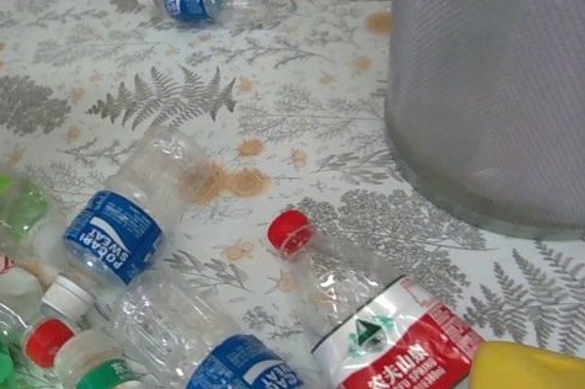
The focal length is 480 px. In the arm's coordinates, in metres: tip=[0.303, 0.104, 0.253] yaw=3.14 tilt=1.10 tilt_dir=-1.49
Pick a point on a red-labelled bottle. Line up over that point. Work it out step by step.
Red-labelled bottle: at (389, 348)
Where the gripper would land: below the picture
Error right in the picture: about 0.063 m
Error up in the picture: about 0.065 m
Picture right, in the arm's axes = (cos(yaw), sin(yaw)) = (cos(3.14), sin(3.14)) = (-1.000, 0.002)
Picture up, in the arm's axes = (-sin(yaw), cos(yaw)) = (-0.002, -1.000)
Move = error right * picture right + error up * picture up = 0.063 * (-1.000, 0.002) + 0.065 * (-0.002, -1.000) = (-0.063, -0.065) m
Goal = tip + move = (0.303, 0.104) + (-0.063, -0.065) = (0.240, 0.039) m
Distance to move = sqrt((-0.063)^2 + (-0.065)^2) = 0.091 m
Lined up before the move (within 0.02 m)? 0.091 >= 0.02, so no
